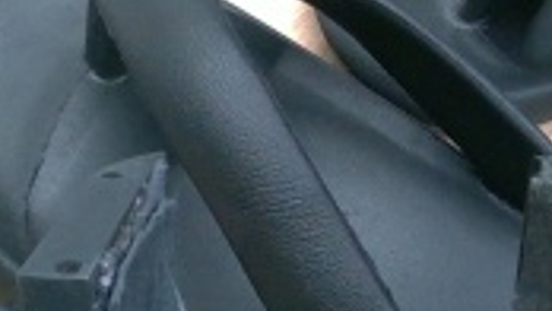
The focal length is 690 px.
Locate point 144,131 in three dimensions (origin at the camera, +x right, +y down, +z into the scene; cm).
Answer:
(-3.6, -0.6, 18.8)

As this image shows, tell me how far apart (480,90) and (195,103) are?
0.077 metres

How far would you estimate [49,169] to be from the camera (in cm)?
17.7

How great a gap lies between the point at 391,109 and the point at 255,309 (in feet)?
0.247

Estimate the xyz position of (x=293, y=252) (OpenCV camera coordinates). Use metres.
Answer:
(0.003, 0.020, 0.138)

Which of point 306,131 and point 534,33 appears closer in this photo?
point 306,131

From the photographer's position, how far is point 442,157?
0.194 metres

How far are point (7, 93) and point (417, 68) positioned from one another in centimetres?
11.0

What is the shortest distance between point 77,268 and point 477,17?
0.663 feet

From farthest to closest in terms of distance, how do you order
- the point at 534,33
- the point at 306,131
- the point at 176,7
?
the point at 534,33 → the point at 306,131 → the point at 176,7

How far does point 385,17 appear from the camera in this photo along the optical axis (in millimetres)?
180

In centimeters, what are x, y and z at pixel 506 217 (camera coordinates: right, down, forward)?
(6.4, 1.7, 19.0)

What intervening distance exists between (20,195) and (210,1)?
0.067 m

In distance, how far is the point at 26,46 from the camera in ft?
0.648

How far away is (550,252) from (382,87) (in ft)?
0.382

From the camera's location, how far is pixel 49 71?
19.5 cm

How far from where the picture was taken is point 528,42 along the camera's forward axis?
24.5 centimetres

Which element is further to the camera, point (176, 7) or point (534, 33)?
point (534, 33)

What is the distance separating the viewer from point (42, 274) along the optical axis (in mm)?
72

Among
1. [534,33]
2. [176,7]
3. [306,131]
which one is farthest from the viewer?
[534,33]

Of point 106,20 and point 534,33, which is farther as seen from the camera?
point 534,33

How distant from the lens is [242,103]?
145 millimetres

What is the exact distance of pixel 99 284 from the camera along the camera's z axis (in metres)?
0.074
